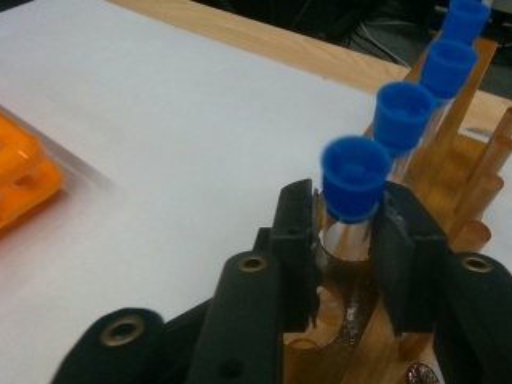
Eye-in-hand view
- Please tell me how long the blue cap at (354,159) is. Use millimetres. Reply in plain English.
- The object referred to as the blue cap at (354,159) is roughly 19 millimetres long.
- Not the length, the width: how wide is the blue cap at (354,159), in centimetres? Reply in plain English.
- Side to side, the width of the blue cap at (354,159) is about 1.2 centimetres.
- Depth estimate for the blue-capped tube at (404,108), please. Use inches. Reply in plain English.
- Looking through the camera, the blue-capped tube at (404,108) is about 3.9 inches away.
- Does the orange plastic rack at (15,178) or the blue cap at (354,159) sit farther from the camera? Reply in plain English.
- Between the orange plastic rack at (15,178) and the blue cap at (354,159), the object deeper in the scene is the orange plastic rack.
